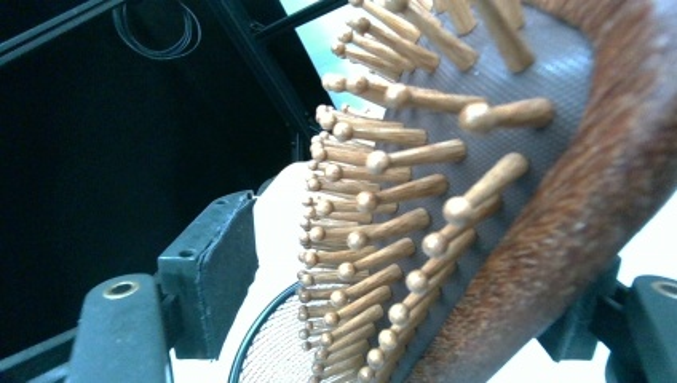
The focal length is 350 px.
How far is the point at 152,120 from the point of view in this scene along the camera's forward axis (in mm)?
1173

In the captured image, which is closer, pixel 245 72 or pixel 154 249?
pixel 154 249

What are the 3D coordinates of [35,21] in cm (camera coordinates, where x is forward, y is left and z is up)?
(92.4, 80.7, 45.4)

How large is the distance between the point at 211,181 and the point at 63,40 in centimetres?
60.1

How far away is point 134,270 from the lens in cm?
115.0

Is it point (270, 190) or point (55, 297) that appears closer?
point (270, 190)

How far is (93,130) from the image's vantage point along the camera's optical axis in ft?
3.44

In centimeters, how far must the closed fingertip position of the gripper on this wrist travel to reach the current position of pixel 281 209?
36.4

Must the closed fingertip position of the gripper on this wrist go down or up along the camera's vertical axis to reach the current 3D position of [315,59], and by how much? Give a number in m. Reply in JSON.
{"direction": "up", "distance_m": 0.478}

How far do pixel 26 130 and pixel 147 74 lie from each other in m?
0.38

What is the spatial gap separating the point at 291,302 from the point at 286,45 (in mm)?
1231

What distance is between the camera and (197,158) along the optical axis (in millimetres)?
1285

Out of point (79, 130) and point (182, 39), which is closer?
point (79, 130)

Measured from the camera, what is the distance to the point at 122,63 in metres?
1.10

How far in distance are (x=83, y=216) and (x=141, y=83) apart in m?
0.46

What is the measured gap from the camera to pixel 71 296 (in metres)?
1.03

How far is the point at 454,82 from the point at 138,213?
4.213ft

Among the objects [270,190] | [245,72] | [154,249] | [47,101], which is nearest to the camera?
[270,190]

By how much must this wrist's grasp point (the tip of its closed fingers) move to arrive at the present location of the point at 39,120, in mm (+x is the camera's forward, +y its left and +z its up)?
(839, 834, 201)

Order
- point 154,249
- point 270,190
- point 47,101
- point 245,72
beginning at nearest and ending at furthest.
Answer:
1. point 270,190
2. point 47,101
3. point 154,249
4. point 245,72

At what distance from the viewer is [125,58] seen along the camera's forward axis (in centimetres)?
110.3

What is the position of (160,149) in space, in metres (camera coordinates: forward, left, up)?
(1.196, 0.614, 0.145)

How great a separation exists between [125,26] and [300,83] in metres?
0.59

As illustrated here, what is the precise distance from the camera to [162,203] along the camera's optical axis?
3.953ft

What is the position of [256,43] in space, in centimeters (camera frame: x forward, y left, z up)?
(124.9, 29.5, 53.2)

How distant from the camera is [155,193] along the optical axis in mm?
1189
